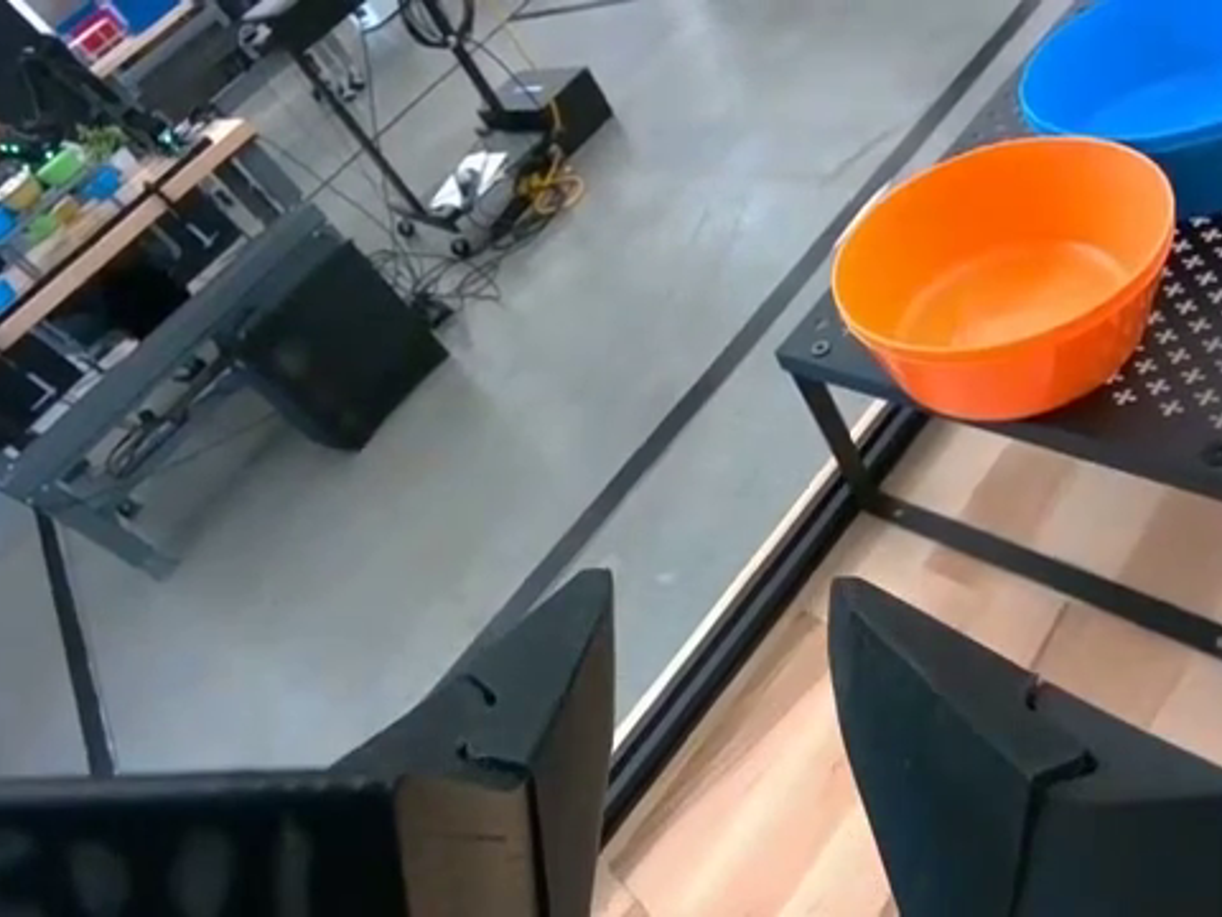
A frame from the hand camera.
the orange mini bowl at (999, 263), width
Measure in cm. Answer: Roughly 11.4 cm.
